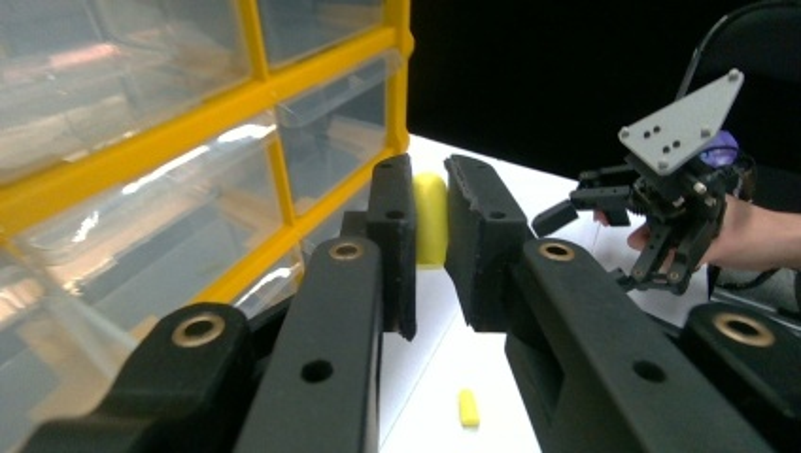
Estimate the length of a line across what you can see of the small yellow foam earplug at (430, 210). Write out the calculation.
Physical size ≈ 2.6 cm
Opposite edges: (430, 172), (430, 267)
Apparent size = 267 − 172 = 95 px
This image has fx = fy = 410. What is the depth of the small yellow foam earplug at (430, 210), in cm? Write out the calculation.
Distance from the camera = focal length × physical size ÷ apparent size = 410 × 2.6 ÷ 95 = 11.2 cm
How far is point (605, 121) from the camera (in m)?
0.934
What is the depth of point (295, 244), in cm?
26.9
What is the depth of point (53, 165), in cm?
14.0
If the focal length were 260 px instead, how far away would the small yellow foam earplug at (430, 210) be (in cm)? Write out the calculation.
Distance from the camera = focal length × physical size ÷ apparent size = 260 × 2.6 ÷ 95 = 7.1 cm
